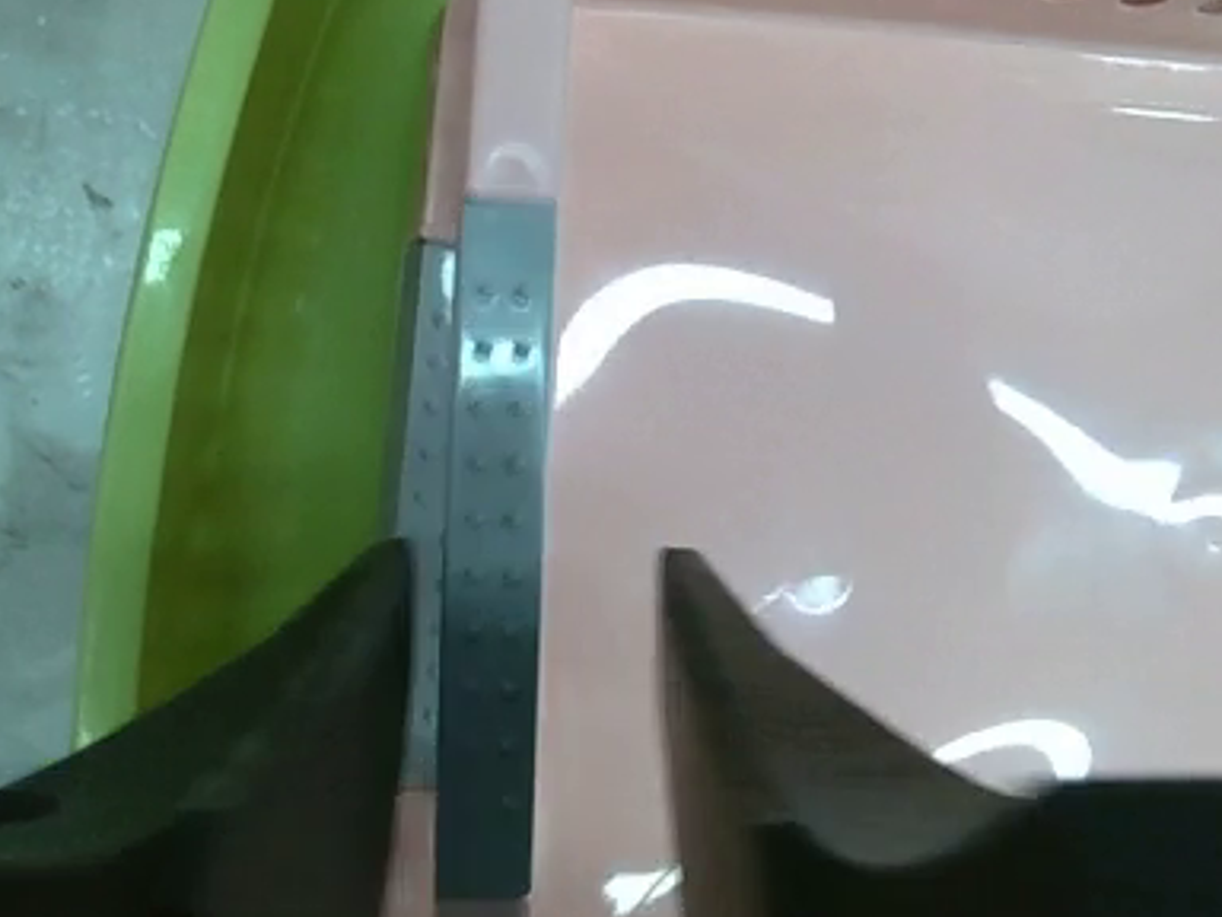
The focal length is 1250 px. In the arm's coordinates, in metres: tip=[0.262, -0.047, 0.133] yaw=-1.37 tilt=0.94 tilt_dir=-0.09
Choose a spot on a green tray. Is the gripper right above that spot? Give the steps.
Green tray: pixel (249, 431)
Where the gripper would land: (353, 516)
Offset right in the picture ~ -0.021 m
Offset up in the picture ~ 0.018 m
Picture right, in the arm's axes = (cos(yaw), sin(yaw)) = (cos(-1.37), sin(-1.37)) = (0.199, -0.980)
Picture up, in the arm's axes = (-sin(yaw), cos(yaw)) = (0.980, 0.199)
Move = offset right * picture right + offset up * picture up = -0.021 * (0.199, -0.980) + 0.018 * (0.980, 0.199) = (0.013, 0.024) m
Target = tip + move = (0.262, -0.047) + (0.013, 0.024) = (0.275, -0.023) m
Length of the move = sqrt(0.013**2 + 0.024**2) = 0.027 m
Lined up (within 0.02 m)? 0.027 >= 0.02, so no
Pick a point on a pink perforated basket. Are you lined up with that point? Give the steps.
Pink perforated basket: pixel (1048, 128)
Where the gripper would land: (353, 516)
Offset right in the picture ~ 0.128 m
Offset up in the picture ~ 0.078 m
Picture right, in the arm's axes = (cos(yaw), sin(yaw)) = (cos(-1.37), sin(-1.37)) = (0.199, -0.980)
Picture up, in the arm's axes = (-sin(yaw), cos(yaw)) = (0.980, 0.199)
Move = offset right * picture right + offset up * picture up = 0.128 * (0.199, -0.980) + 0.078 * (0.980, 0.199) = (0.102, -0.110) m
Target = tip + move = (0.262, -0.047) + (0.102, -0.110) = (0.364, -0.157) m
Length of the move = sqrt(0.102**2 + (-0.110)**2) = 0.150 m
Lined up (within 0.02 m)? 0.150 >= 0.02, so no
